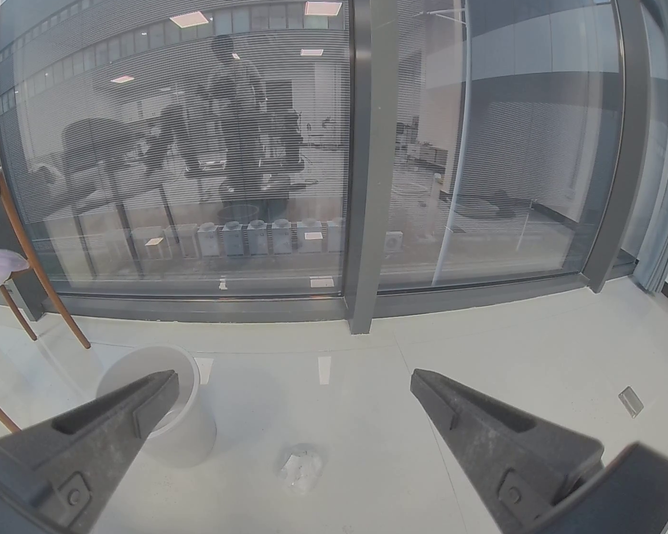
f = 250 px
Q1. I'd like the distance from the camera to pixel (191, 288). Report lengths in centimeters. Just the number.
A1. 85.3

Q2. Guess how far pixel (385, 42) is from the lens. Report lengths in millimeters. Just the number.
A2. 412

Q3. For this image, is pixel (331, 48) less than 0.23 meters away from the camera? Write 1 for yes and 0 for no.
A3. 0

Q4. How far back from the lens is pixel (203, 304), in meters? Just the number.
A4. 0.810

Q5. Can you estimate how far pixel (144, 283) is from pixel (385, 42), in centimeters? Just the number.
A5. 112.6

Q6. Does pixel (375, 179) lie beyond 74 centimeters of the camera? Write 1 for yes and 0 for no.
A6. 0

